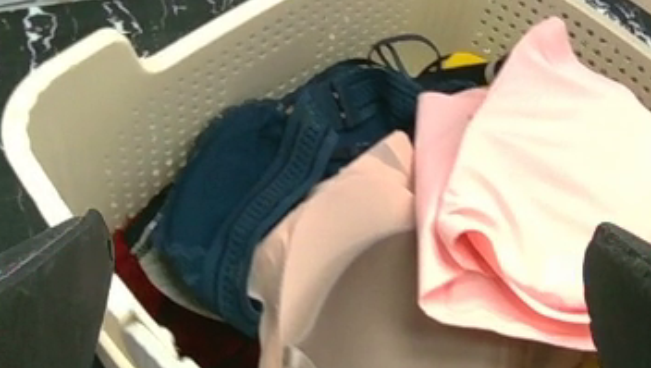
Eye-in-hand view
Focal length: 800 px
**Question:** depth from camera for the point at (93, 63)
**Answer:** 363 mm

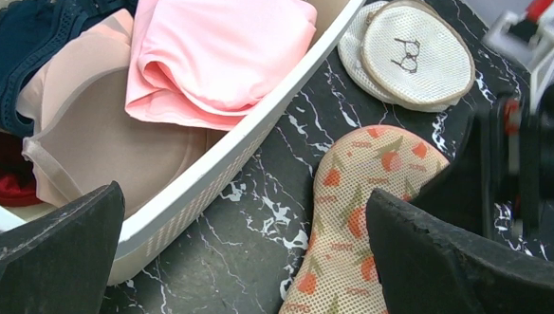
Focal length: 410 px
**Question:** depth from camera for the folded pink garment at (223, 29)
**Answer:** 344 mm

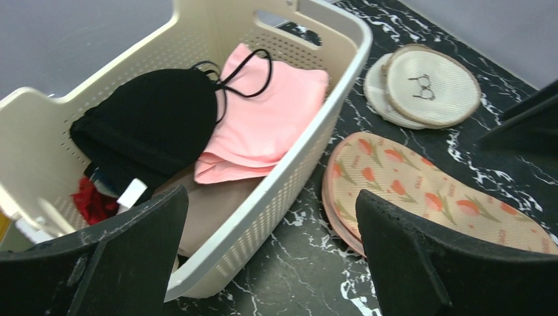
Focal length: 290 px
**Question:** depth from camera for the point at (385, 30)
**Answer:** 620 mm

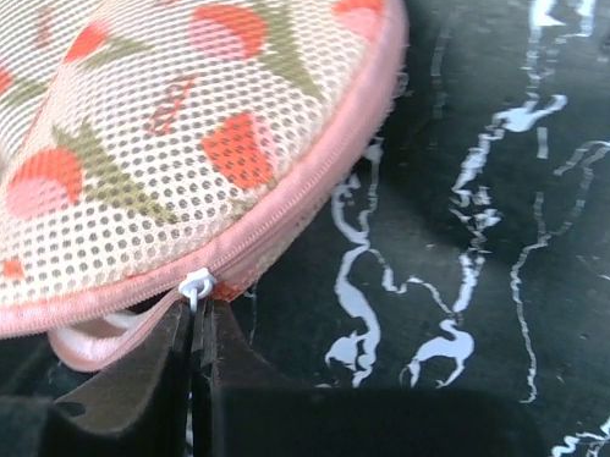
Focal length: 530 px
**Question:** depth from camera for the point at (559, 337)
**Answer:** 224 mm

